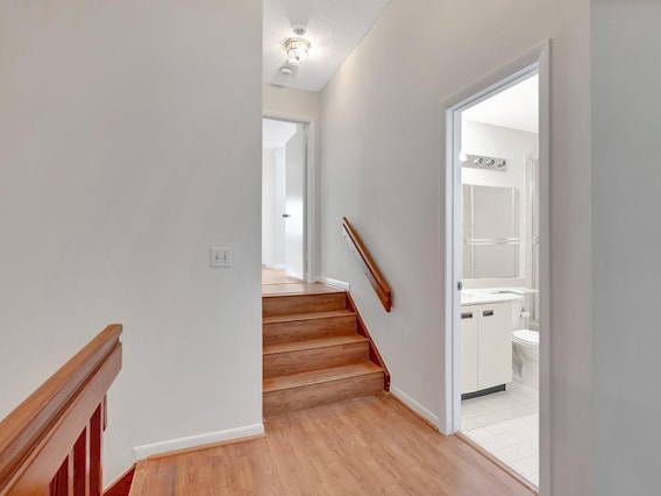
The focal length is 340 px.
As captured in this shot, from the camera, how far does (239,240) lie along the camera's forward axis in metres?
2.13

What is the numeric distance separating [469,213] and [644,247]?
2.45 metres

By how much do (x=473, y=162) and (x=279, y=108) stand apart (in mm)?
2220

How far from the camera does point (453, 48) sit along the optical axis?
1992mm

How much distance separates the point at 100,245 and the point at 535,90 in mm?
3212

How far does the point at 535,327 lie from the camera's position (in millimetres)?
3513

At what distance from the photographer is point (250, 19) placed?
2.15 metres

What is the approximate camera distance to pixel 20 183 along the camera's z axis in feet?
5.67

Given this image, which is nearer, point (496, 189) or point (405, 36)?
point (405, 36)

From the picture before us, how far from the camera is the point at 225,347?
2118 mm

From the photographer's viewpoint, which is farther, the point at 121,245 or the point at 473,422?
the point at 473,422

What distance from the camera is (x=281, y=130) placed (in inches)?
210

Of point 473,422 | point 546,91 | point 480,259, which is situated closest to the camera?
point 546,91

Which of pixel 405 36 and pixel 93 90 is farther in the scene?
pixel 405 36

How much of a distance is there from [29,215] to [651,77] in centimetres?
250

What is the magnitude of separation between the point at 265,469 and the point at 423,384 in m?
1.10

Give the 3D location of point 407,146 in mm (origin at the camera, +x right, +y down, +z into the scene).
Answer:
(568, -741, 2447)

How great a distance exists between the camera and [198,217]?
205 cm

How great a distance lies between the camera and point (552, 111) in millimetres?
1406

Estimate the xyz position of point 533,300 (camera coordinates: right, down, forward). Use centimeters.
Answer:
(214, 56, 347)

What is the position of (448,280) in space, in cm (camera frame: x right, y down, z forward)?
(73, 20, 205)

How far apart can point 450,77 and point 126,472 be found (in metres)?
2.91

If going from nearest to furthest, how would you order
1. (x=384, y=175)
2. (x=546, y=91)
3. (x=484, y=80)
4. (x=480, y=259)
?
1. (x=546, y=91)
2. (x=484, y=80)
3. (x=384, y=175)
4. (x=480, y=259)
